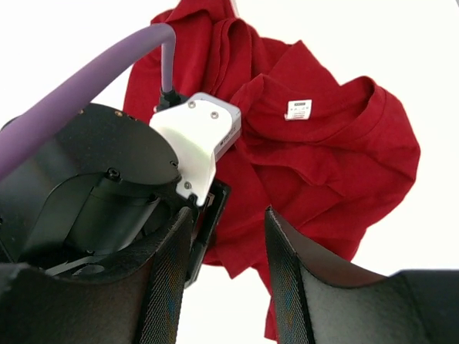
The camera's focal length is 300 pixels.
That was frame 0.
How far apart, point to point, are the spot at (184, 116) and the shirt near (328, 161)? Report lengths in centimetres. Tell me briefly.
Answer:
Straight line: 16.2 cm.
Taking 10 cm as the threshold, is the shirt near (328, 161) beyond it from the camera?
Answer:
yes
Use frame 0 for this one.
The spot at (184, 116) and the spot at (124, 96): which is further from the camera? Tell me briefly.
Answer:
Farther: the spot at (124, 96)
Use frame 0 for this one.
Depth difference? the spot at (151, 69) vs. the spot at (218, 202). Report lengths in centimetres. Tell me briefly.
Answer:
Roughly 15.6 cm farther from the camera.
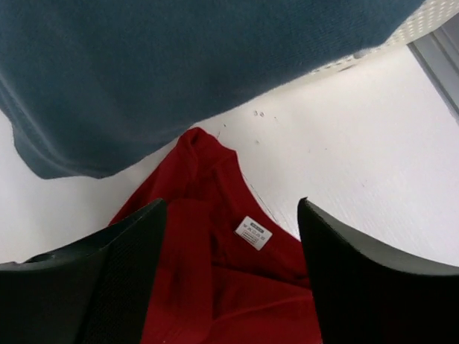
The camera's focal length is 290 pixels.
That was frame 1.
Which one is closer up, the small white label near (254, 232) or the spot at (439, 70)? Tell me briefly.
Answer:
Should be the small white label near (254, 232).
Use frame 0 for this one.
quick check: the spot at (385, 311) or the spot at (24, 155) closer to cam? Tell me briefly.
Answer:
That would be the spot at (385, 311).
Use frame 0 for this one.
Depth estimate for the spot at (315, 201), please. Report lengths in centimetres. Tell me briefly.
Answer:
About 30.8 cm from the camera.
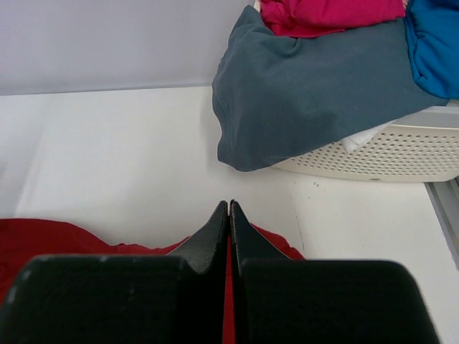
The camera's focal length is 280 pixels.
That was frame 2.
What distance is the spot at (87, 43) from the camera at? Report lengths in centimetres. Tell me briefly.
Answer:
The depth is 49.4 cm.
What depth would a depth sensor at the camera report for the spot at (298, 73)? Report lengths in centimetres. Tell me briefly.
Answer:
29.1 cm, roughly.
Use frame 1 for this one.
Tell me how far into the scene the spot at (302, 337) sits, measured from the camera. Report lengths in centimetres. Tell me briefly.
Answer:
That's 22.0 cm.
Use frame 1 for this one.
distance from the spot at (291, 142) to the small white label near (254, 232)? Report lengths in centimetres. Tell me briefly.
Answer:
Around 9.4 cm, point to point.
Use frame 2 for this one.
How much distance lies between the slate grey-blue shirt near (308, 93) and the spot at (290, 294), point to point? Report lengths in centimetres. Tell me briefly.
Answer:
Just about 27.4 cm.
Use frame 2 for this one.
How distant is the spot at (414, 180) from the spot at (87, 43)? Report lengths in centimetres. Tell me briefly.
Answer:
~60.2 cm
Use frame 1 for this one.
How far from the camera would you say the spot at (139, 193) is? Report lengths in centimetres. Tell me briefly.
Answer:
Around 24.4 cm.
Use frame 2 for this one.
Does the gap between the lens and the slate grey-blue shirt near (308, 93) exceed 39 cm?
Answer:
no
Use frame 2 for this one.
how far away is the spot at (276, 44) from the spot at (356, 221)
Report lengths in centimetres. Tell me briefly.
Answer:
Roughly 28.5 cm in a straight line.
